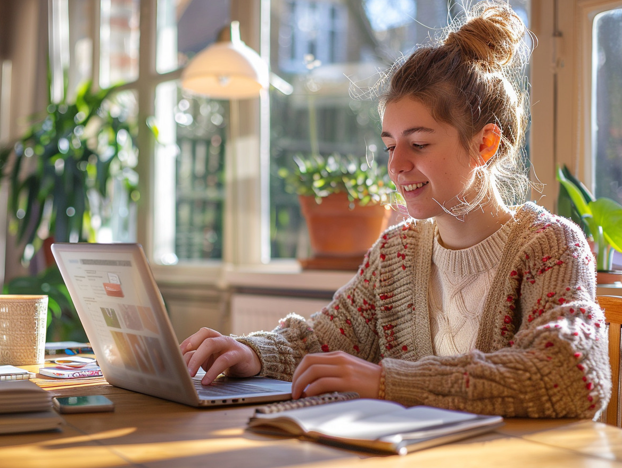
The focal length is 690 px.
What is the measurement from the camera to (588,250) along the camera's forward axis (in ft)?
3.65

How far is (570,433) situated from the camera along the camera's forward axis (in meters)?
0.78

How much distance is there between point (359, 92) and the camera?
2554mm

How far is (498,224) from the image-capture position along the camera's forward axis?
1284mm

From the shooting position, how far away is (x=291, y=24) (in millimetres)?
2834

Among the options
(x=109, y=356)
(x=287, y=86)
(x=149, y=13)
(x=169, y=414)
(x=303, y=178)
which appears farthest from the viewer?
(x=149, y=13)

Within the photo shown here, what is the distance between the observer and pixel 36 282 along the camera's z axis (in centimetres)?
298

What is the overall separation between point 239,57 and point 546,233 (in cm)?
139

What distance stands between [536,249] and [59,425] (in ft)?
2.53

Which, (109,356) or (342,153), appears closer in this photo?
(109,356)

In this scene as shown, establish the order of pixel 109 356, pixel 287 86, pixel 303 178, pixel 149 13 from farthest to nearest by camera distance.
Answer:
1. pixel 149 13
2. pixel 287 86
3. pixel 303 178
4. pixel 109 356

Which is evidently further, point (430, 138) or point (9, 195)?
point (9, 195)

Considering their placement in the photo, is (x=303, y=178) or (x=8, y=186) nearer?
(x=303, y=178)

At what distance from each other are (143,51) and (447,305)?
2.62 m

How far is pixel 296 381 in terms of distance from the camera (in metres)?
0.93

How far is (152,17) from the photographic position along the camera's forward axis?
135 inches

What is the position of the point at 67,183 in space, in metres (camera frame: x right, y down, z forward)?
(-1.12, -0.23, 3.16)

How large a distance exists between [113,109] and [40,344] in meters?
2.70

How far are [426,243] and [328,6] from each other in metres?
1.64

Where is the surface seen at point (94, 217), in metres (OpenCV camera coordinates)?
(-1.12, -0.09, 3.56)

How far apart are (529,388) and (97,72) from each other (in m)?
3.57

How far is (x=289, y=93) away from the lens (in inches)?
111

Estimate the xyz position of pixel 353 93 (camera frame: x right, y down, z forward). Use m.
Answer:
(0.16, -0.52, 2.56)
